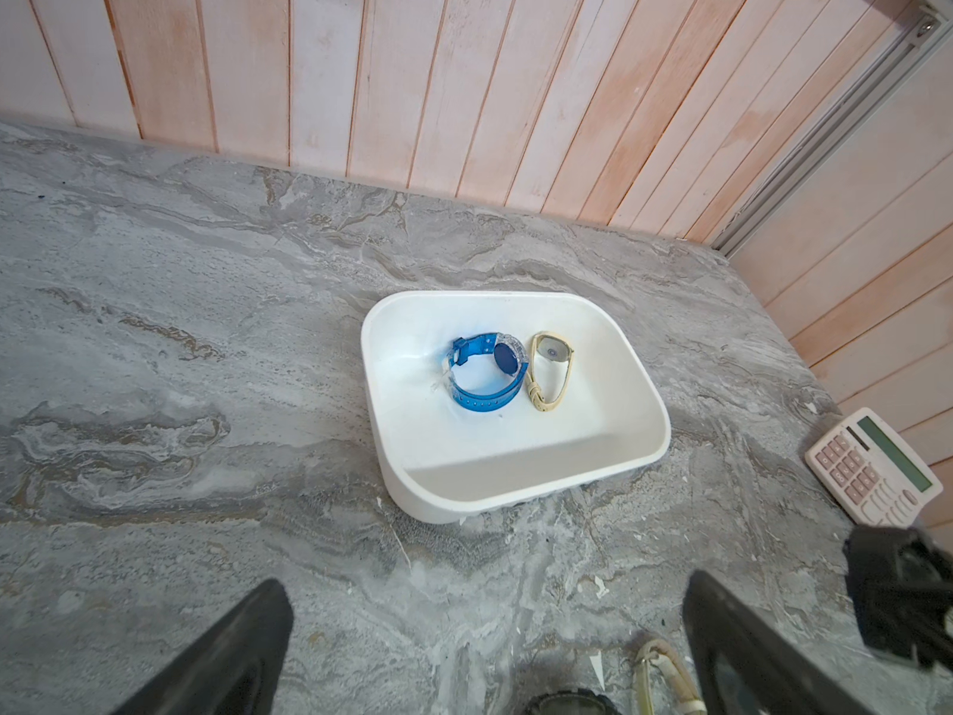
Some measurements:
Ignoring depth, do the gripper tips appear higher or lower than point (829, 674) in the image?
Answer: higher
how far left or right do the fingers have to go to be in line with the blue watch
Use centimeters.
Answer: 1.4 right
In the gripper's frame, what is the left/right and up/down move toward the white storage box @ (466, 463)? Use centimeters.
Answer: 1.5 left; 11.7 down
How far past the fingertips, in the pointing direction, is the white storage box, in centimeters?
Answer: 18.4
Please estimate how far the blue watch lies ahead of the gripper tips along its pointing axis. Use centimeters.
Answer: 26.1
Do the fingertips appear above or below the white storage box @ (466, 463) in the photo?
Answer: below
